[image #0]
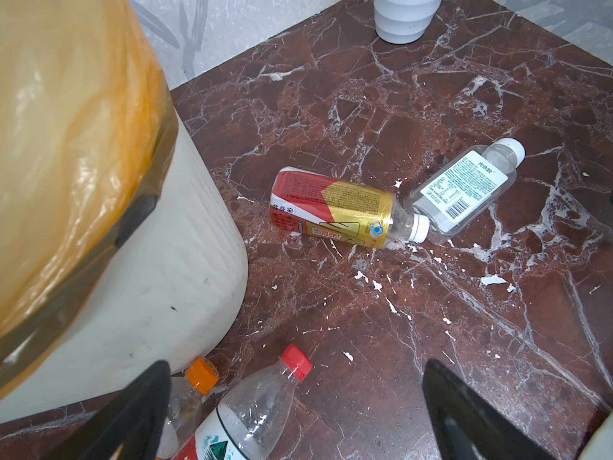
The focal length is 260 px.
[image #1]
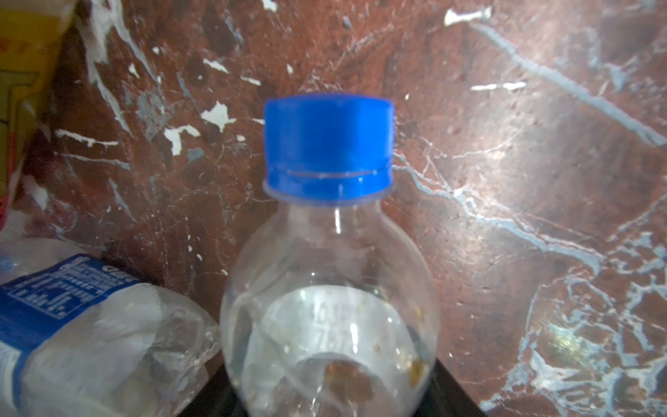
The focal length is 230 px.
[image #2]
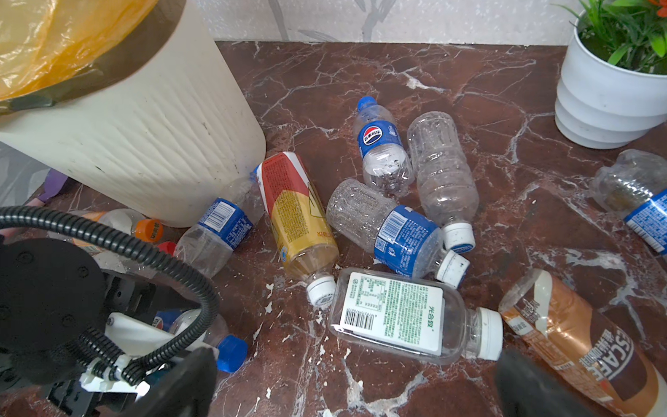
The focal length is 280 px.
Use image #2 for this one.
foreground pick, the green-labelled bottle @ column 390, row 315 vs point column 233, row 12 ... green-labelled bottle @ column 390, row 315
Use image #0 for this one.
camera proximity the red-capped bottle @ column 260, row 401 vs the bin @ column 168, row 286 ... bin
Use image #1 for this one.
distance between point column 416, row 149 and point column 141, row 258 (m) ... 0.150
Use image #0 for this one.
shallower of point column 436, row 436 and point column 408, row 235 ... point column 436, row 436
